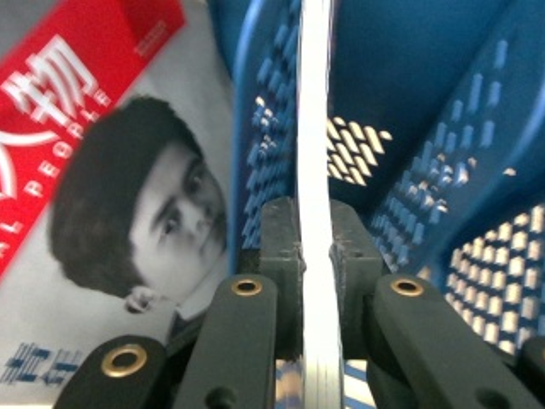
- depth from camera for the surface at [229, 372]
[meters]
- It's roughly 0.051 meters from the lens.
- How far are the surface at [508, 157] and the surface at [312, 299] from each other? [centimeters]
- It's about 7.2 centimeters.
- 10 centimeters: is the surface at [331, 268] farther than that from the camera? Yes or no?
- No
